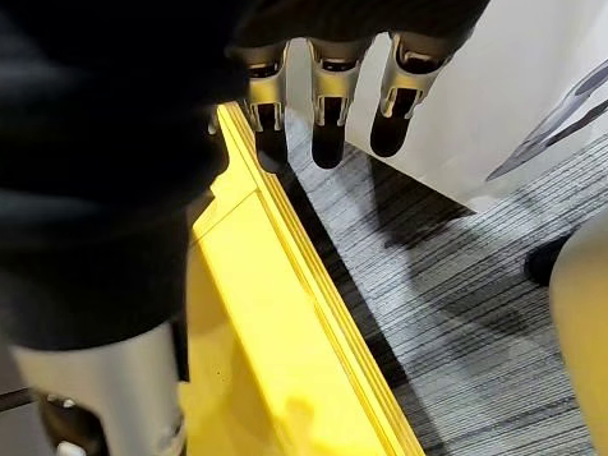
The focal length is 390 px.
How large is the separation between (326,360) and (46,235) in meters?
0.408

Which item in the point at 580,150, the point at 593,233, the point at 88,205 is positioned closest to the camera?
the point at 88,205

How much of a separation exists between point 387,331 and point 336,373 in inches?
7.81

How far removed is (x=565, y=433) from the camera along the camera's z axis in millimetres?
478

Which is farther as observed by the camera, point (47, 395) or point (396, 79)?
point (396, 79)

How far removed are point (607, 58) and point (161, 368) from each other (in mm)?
298

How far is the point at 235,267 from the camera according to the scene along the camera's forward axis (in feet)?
1.591

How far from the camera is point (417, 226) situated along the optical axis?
56.4 centimetres

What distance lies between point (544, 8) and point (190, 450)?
1.850ft

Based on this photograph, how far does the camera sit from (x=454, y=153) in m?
0.287

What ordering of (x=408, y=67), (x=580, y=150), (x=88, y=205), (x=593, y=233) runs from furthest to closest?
(x=580, y=150), (x=593, y=233), (x=408, y=67), (x=88, y=205)

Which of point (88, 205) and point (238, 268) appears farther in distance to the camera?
point (238, 268)

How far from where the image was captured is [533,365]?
1.623 ft

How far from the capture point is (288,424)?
1.475 feet

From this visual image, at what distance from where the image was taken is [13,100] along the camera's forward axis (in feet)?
0.134

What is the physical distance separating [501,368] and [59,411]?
1.846 feet

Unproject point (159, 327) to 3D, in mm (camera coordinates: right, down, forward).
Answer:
(-26, 18, 68)

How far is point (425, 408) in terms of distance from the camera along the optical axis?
0.565m

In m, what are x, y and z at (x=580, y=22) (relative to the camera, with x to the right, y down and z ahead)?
(0.131, -0.098, 0.179)

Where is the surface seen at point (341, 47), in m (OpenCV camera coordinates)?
(0.011, -0.053, 0.112)

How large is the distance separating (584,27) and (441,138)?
0.091 m

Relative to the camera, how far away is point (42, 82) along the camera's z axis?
4.1 cm
